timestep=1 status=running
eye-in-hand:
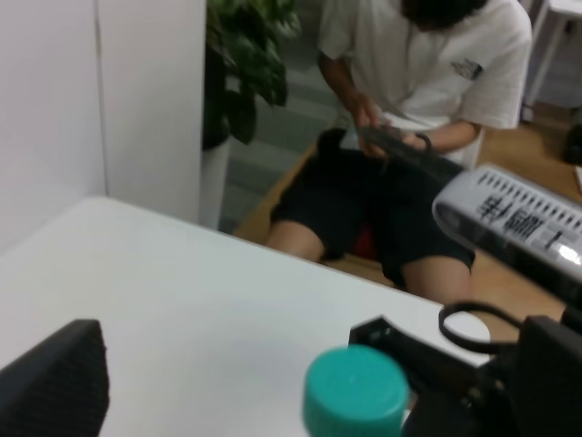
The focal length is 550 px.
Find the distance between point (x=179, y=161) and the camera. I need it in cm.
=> 100.5
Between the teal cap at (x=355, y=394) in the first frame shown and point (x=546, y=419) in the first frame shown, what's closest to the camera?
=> point (x=546, y=419) in the first frame shown
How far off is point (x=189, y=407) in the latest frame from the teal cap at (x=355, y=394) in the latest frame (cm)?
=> 39.8
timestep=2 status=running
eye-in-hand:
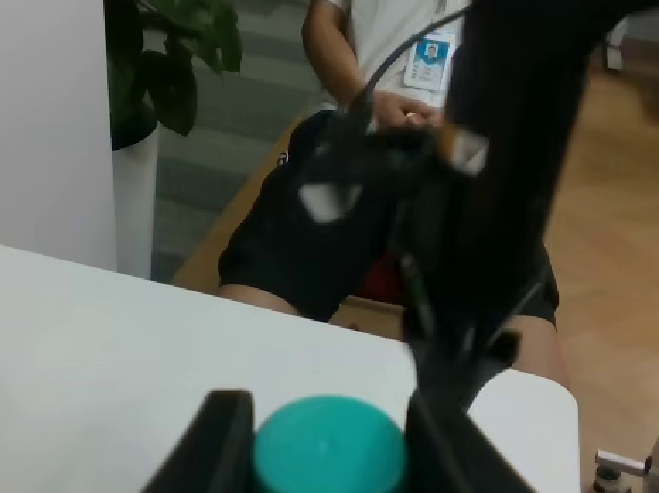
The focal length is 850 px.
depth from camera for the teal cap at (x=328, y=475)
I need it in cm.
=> 10.6
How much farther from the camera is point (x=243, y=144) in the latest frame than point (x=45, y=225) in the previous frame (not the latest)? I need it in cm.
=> 177.2
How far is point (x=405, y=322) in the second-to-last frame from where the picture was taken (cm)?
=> 64.4
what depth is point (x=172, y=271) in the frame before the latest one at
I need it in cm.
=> 65.8
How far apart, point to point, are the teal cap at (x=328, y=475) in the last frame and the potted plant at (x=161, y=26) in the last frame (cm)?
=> 137.0
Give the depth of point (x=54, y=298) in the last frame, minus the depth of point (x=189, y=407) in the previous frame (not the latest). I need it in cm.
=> 18.3
